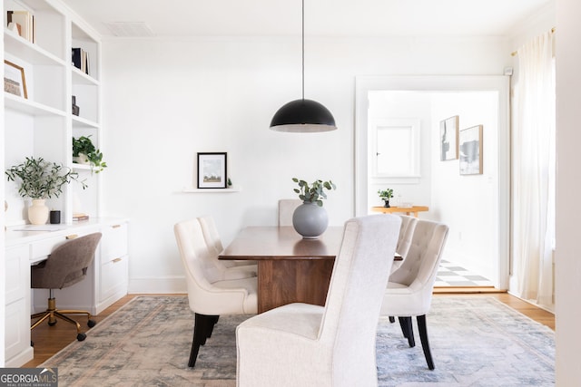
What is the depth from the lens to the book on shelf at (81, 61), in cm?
398.8
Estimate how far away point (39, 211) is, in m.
3.426
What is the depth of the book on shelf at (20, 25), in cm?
321.7
